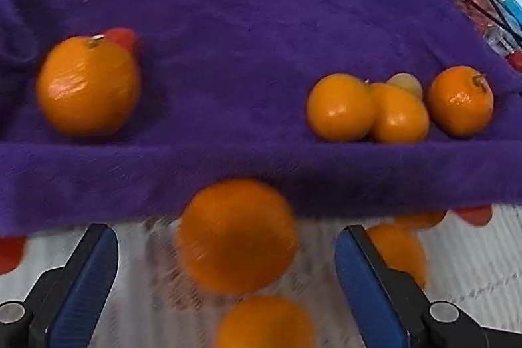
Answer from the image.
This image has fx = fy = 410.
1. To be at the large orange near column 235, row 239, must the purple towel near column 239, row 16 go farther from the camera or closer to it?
Closer.
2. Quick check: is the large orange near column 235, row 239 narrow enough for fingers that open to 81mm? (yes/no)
Yes.
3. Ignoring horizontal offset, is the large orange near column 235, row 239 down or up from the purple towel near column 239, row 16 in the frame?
Down.
